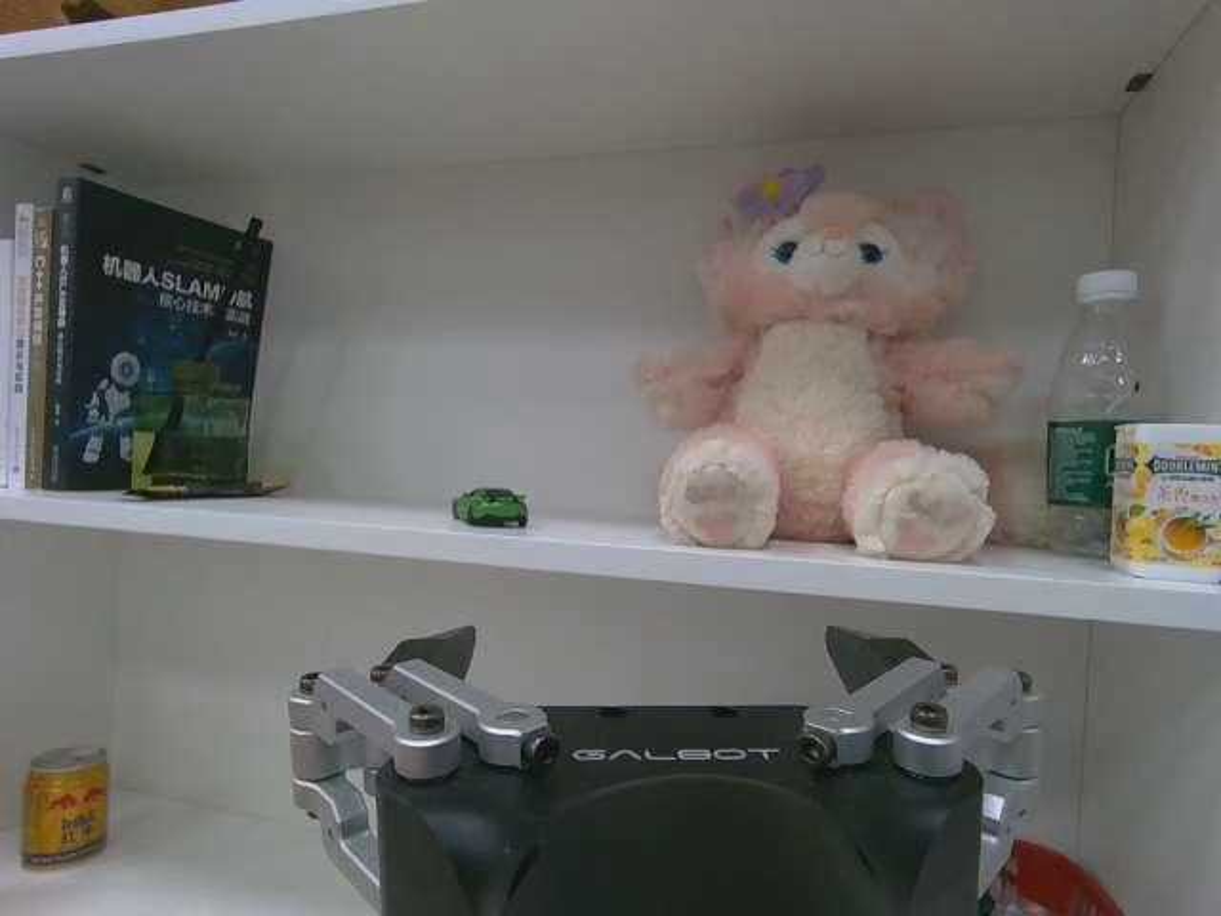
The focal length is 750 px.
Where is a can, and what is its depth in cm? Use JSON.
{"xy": [62, 853], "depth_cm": 66.3}
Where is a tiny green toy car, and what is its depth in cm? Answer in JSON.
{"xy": [493, 508], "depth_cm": 48.3}
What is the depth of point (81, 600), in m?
0.78
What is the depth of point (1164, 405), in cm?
44.3
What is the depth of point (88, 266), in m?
0.61
